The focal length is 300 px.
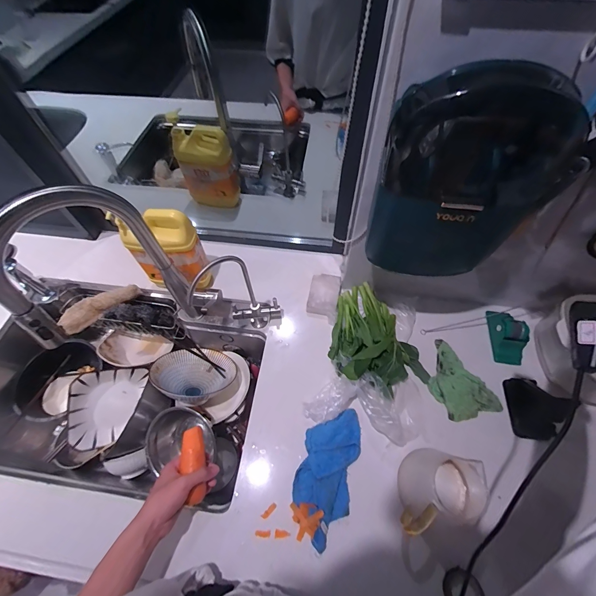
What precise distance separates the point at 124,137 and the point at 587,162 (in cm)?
131.5

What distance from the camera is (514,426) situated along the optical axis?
1.924 ft

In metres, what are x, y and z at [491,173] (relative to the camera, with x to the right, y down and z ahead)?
(0.249, -0.160, 0.384)

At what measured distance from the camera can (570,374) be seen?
59.3cm

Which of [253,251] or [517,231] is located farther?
[253,251]

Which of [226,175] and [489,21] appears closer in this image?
[489,21]

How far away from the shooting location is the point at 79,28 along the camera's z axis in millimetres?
1771

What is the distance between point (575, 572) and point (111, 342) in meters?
0.98

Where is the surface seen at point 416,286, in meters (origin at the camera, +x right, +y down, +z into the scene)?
(0.271, -0.027, 0.683)

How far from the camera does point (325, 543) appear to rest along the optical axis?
0.49m

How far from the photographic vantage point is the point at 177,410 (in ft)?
2.25

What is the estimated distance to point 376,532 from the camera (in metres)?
0.50

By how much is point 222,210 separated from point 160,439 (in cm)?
63.0

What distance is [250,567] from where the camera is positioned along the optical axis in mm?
478

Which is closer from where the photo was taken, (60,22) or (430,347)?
(430,347)

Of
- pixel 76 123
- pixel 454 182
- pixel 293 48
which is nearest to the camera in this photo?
pixel 454 182

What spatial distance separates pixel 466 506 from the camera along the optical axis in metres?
0.52

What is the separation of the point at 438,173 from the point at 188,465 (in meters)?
0.57

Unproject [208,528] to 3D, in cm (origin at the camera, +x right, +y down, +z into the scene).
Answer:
(-15.2, 39.1, 50.6)

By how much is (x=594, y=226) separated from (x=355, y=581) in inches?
26.99

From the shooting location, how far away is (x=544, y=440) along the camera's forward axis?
1.854 ft

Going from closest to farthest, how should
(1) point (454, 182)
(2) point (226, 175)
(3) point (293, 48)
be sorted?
(1) point (454, 182) → (2) point (226, 175) → (3) point (293, 48)

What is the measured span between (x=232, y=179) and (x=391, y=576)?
92.8 cm
